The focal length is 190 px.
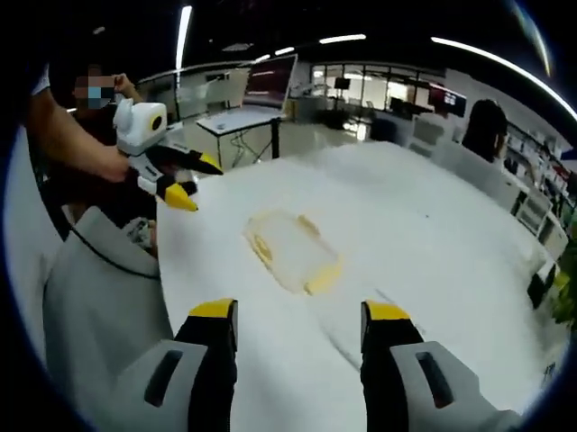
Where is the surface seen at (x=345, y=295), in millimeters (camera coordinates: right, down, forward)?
(73, 114, 260)

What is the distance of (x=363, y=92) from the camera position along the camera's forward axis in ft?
13.994

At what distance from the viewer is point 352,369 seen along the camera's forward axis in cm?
17.2

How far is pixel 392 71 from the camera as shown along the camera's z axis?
3.539 meters

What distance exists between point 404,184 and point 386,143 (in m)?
0.563

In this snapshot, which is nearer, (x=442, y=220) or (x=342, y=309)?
(x=342, y=309)

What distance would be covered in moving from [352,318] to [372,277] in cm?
8.2

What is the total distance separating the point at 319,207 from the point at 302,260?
0.528ft

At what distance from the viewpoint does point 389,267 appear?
298 mm

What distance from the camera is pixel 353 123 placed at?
441.9cm

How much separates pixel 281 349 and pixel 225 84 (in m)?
5.826

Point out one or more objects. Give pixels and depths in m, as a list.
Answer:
- stand (243,112): 0.706 m
- table (415,243): 0.343 m

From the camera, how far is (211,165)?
275 mm

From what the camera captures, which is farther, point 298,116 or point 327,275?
point 298,116

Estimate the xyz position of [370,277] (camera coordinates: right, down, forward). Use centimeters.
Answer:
(11.9, 9.5, 28.3)

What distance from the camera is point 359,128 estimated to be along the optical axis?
13.867ft

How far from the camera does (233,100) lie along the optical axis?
14.427ft

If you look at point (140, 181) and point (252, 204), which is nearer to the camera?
point (140, 181)
